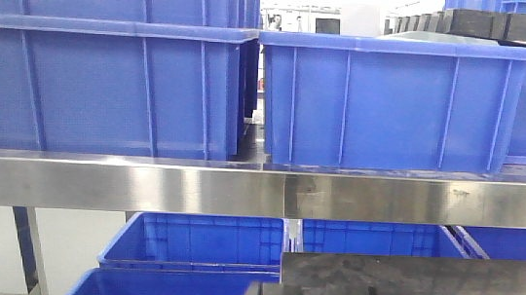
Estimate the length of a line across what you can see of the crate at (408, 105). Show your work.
Real size ~ 32.7 cm
Edges: (266, 97), (514, 112)
Size in pixels = sqrt((514 - 266)**2 + (112 - 97)**2) = 248 px
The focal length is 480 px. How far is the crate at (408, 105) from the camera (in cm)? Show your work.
Depth = focal length * real size / size in pixels = 480 * 32.7 / 248 = 63.3 cm
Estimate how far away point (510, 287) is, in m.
0.604
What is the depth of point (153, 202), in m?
0.575
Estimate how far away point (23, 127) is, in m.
0.592
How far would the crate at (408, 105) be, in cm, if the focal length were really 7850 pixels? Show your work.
Depth = focal length * real size / size in pixels = 7850 * 32.7 / 248 = 1035.1 cm
